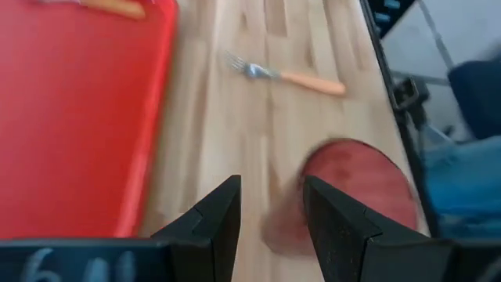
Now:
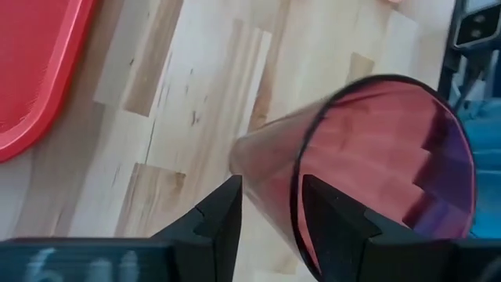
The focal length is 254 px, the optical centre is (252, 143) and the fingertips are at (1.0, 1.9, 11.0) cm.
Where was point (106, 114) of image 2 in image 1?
[165, 220]
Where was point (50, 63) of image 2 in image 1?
[130, 192]
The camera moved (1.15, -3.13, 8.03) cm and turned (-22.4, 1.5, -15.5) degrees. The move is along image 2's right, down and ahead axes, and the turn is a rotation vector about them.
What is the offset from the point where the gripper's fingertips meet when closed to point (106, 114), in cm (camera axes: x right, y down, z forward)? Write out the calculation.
In image 1: (165, 220)
Lens distortion: small
With the camera's turn undone = (165, 220) rotated by (22.4, -1.5, 15.5) degrees = (156, 93)
Disparity in x = 156 - 106 = 50 px
Pixels from centre = 156 - 252 = -96 px
Depth = (focal length * move right - pixels from centre * move ahead) / disparity = (254 * 1.15 - (-96) * 8.03) / 50 = (292.1 - (-770.88)) / 50 = 1062.98 / 50 = 21.3 cm
Right of the camera = (x - centre x) * depth / focal length = (106 - 252) * 21.3 / 254 = -12.2 cm
Down from the camera = (y - centre y) * depth / focal length = (114 - 143) * 21.3 / 254 = -2.4 cm
From the fingertips = (right, down, depth) - fingertips = (-12.2, -2.4, 21.3) - (1.0, 1.9, 11.0) = (-13.2, -4.3, 10.3) cm
Would the fingertips close on that exact spot? no
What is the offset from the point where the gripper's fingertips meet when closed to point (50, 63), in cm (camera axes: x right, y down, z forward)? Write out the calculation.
In image 1: (130, 192)
Lens distortion: small
With the camera's turn undone = (130, 192) rotated by (22.4, -1.5, 15.5) degrees = (123, 55)
Disparity in x = 123 - 50 = 73 px
Pixels from centre = 123 - 252 = -129 px
Depth = (focal length * move right - pixels from centre * move ahead) / disparity = (254 * 1.15 - (-129) * 8.03) / 73 = (292.1 - (-1035.87)) / 73 = 1327.97 / 73 = 18.2 cm
Right of the camera: about -14.7 cm
Down from the camera: about -5.8 cm
From the fingertips = (right, down, depth) - fingertips = (-14.7, -5.8, 18.2) - (1.0, 1.9, 11.0) = (-15.7, -7.7, 7.2) cm
Would the fingertips close on that exact spot? no
